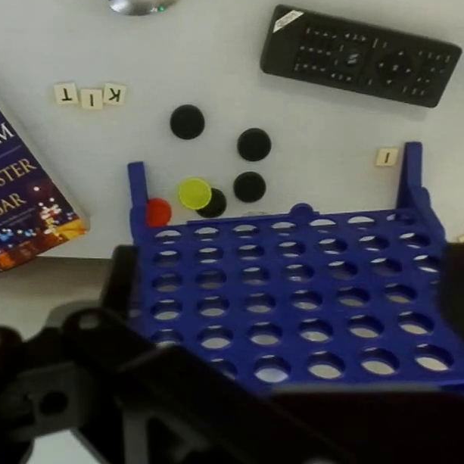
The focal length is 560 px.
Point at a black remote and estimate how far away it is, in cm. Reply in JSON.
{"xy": [325, 50], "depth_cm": 45.2}
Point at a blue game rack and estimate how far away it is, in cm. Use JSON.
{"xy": [292, 294], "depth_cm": 41.9}
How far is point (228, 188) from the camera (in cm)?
54.7
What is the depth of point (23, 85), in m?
0.489
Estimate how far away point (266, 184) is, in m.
0.547
